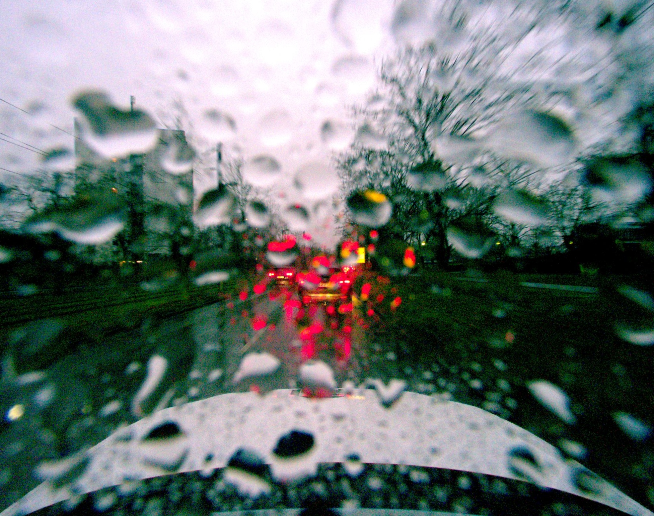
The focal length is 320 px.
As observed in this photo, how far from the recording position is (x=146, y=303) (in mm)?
12806

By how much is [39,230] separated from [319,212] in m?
41.9

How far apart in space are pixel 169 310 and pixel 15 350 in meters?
5.20

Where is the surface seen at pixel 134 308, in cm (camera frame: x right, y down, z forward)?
(-674, 174, 1104)

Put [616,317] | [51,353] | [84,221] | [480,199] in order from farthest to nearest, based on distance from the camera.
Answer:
[84,221]
[480,199]
[616,317]
[51,353]

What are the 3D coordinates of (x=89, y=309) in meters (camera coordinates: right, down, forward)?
(-8.64, 1.85, 11.41)

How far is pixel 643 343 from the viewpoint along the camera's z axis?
5536 millimetres

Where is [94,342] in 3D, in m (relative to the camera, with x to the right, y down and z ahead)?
(-4.82, 1.73, 6.51)

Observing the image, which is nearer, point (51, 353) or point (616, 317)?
point (51, 353)

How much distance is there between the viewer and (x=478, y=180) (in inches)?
403

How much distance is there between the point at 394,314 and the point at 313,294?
102 inches

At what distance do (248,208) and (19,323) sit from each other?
1611 cm

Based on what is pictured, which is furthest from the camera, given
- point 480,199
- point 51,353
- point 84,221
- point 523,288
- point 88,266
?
point 84,221

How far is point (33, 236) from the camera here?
3391 cm

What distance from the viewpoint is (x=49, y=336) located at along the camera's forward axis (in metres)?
6.08

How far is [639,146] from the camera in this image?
5.10 meters

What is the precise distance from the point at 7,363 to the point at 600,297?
53.2ft

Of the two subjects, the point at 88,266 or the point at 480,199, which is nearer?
the point at 480,199

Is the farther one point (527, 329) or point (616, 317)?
point (616, 317)

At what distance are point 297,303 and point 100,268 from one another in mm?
38549

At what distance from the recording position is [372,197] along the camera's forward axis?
68.6ft

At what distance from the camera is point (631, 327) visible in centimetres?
611

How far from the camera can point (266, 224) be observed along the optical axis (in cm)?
3395
